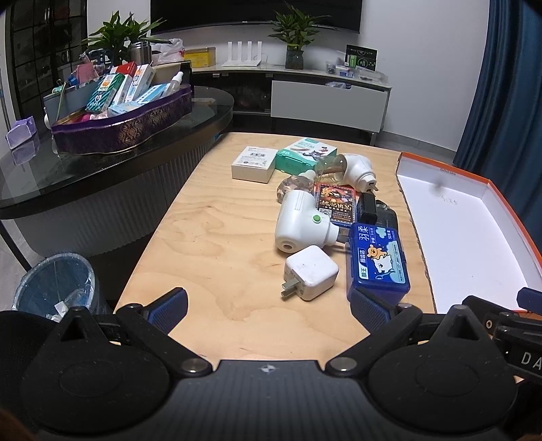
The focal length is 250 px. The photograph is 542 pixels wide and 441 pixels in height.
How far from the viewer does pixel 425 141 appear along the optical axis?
1.549m

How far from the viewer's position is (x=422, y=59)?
3.716ft

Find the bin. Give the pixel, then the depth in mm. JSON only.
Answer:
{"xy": [57, 285], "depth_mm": 393}

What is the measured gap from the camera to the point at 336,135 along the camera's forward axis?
60.61 inches

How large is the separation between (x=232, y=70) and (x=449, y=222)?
50.73 inches

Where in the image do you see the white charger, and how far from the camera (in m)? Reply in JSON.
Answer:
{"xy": [311, 273], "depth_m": 0.224}

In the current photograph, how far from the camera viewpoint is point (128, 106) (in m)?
0.362

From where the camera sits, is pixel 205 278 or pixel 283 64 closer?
pixel 205 278

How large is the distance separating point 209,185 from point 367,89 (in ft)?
3.609

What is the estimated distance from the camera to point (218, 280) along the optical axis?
24.7 cm

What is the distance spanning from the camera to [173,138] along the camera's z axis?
36.7 centimetres

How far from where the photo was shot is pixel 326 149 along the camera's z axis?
420 mm

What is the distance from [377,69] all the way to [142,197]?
5.275 ft

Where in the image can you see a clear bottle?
(296, 185)

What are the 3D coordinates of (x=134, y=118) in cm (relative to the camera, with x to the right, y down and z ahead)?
(-20.7, -17.3, 31.8)

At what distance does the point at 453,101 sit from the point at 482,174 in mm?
572

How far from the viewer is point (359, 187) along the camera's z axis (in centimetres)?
35.6

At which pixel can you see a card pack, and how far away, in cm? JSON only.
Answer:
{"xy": [335, 203], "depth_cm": 31.8}

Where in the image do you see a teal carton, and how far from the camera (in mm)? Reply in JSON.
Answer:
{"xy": [305, 154], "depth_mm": 395}

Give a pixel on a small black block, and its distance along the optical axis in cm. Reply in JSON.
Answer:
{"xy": [367, 207], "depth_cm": 29.1}

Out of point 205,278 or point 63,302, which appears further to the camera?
point 63,302

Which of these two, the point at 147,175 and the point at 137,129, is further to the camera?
the point at 147,175

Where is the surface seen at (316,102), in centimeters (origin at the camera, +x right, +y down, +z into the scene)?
(23.9, -65.9, 115.6)
